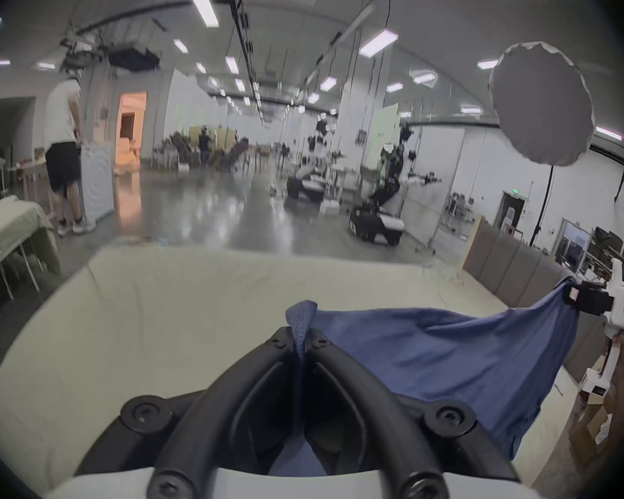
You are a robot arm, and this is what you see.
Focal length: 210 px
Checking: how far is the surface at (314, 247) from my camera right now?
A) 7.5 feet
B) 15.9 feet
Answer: A)
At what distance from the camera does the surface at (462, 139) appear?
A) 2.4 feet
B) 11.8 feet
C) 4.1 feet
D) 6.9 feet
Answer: D)
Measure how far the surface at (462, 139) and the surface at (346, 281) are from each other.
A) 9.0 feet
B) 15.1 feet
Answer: A)
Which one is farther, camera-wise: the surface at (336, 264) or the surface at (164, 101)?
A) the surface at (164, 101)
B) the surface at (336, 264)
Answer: A)
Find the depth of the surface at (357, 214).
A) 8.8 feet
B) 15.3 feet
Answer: A)
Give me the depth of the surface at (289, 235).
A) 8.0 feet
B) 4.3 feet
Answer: A)
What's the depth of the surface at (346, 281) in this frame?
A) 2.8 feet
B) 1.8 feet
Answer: A)
